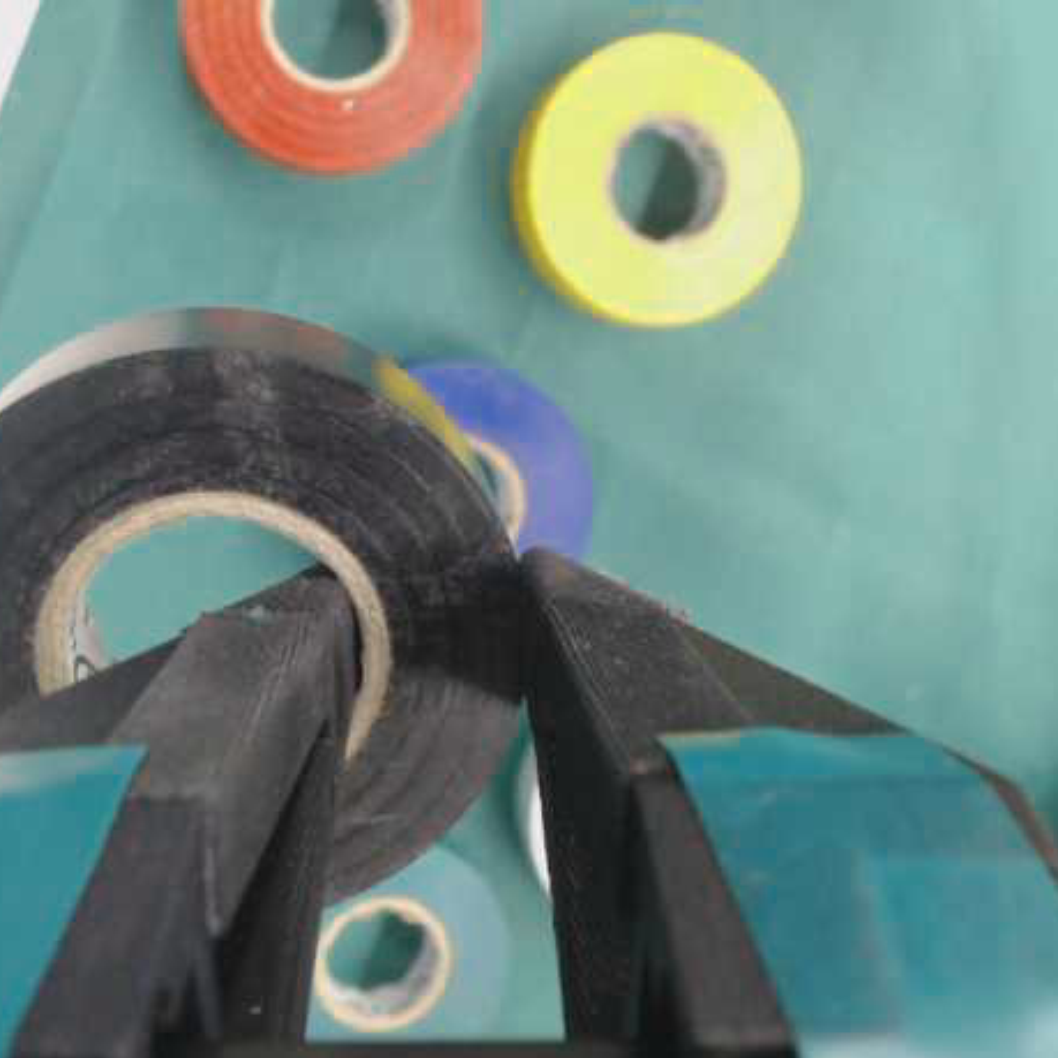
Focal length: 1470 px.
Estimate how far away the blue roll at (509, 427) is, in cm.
40.0
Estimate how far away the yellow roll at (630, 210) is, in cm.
38.7
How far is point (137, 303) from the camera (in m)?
0.381
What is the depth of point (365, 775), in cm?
14.3
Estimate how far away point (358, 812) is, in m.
0.145
